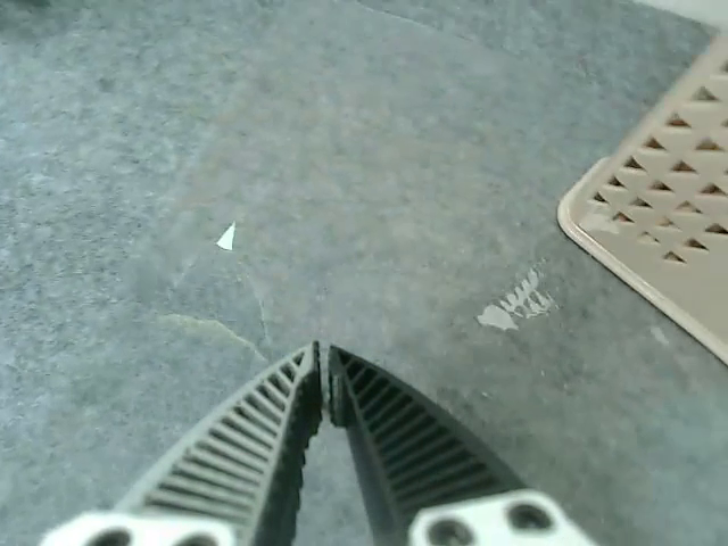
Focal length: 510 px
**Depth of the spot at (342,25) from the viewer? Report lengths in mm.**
351

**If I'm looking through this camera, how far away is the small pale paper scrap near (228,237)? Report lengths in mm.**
281

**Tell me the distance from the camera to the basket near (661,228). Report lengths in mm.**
256

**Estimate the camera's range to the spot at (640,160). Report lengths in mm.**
239

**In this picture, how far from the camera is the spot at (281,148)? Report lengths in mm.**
306

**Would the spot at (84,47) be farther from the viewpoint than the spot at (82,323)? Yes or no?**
Yes.

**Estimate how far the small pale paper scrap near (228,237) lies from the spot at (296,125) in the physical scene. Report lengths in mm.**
85

